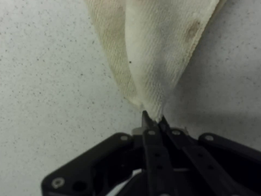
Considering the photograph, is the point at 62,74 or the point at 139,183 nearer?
the point at 139,183

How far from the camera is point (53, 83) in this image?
0.219m

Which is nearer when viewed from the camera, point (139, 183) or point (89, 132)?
point (139, 183)

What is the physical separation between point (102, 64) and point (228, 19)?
12.1 centimetres

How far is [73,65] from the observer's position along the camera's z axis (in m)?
0.208

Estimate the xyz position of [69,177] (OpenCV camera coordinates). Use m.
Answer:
(-0.027, 0.036, 0.087)

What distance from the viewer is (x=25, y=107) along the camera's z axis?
9.21 inches

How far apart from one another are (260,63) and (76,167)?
188 millimetres

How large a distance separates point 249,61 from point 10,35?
0.781 ft

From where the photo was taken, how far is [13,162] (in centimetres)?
27.2

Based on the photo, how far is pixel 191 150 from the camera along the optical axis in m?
0.104

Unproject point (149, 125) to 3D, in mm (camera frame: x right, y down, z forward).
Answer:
(13, 19, 142)

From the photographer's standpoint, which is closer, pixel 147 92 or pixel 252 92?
pixel 147 92

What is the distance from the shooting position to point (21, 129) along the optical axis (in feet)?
0.814

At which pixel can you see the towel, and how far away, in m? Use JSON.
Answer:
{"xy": [157, 54], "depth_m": 0.155}

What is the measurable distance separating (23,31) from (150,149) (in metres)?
0.180

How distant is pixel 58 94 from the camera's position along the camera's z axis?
0.225m

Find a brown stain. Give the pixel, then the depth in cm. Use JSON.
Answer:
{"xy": [193, 31], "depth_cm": 16.1}

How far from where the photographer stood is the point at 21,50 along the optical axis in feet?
0.674
